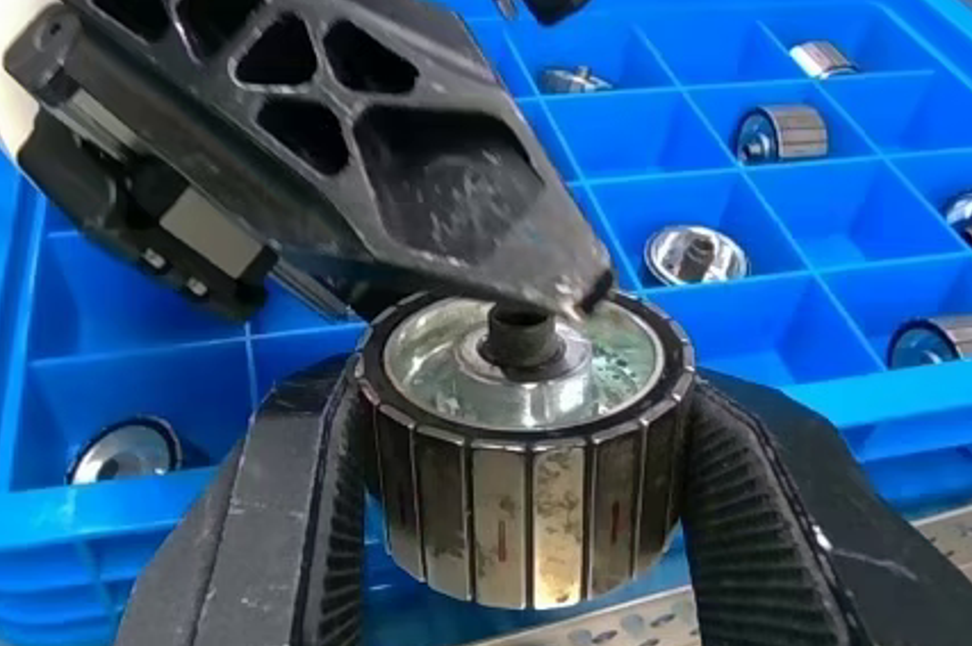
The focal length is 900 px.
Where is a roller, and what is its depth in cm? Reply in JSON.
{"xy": [524, 451], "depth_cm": 8.0}
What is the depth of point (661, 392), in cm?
8.5
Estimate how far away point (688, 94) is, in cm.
31.5
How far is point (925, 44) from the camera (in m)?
0.336
